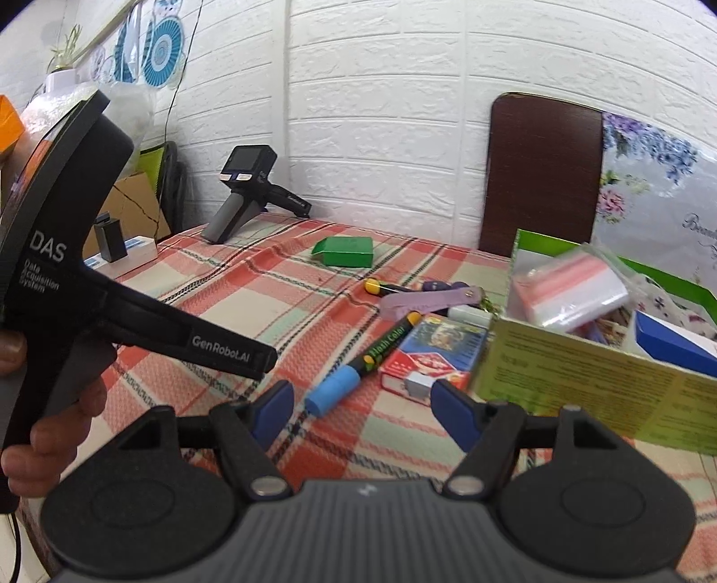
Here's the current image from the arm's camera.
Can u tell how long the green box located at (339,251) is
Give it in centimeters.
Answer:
7.7
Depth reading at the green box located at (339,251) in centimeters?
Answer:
39.8
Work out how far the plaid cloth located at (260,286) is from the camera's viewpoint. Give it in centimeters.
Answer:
35.7
